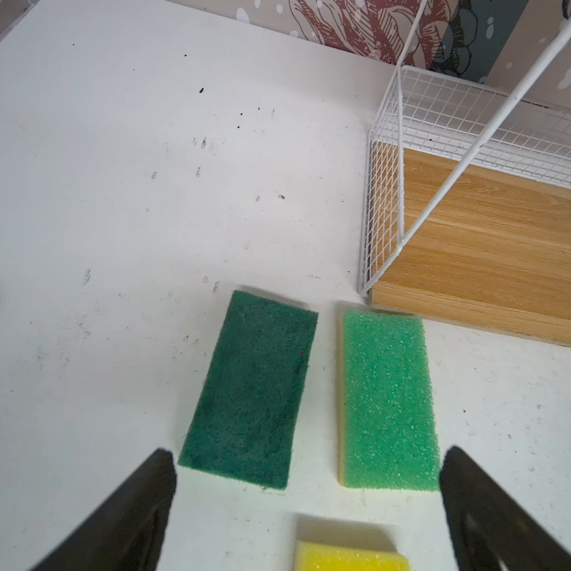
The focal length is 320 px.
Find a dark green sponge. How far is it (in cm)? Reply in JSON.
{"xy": [242, 427], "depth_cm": 20.9}
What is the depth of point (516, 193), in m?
0.364
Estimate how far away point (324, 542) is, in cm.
20.8
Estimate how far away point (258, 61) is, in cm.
40.3
